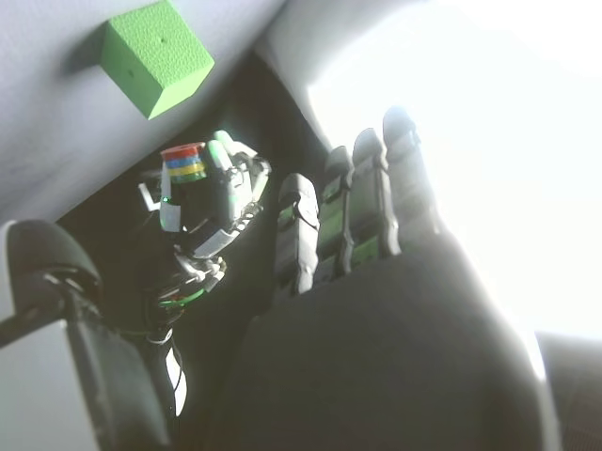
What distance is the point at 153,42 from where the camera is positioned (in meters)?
0.242

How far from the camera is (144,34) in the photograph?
238 millimetres
